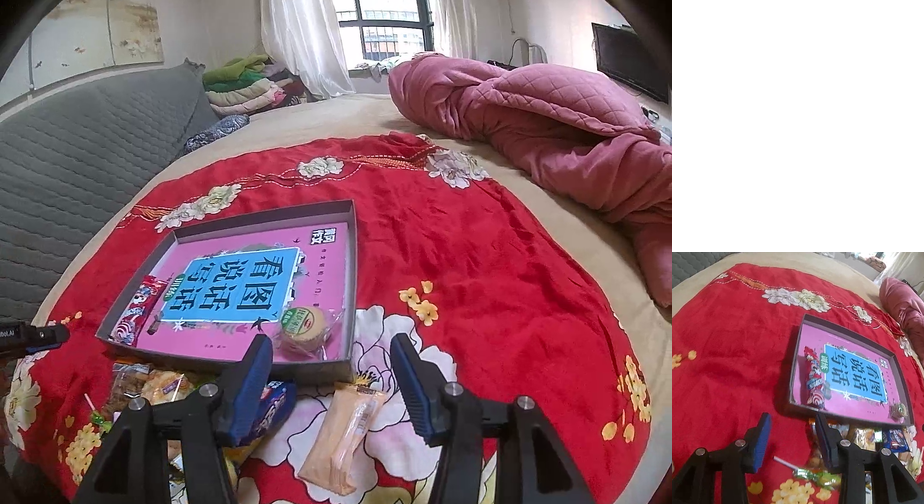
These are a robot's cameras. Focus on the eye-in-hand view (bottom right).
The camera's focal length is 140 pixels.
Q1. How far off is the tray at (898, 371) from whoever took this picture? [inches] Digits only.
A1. 12.6

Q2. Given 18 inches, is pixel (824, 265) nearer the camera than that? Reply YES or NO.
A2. NO

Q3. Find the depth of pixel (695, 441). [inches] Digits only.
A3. 5.0

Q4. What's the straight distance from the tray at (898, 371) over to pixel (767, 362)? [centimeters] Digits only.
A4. 35.3

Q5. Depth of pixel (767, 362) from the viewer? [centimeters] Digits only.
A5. 22.9

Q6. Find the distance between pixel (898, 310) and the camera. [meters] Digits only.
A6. 0.576

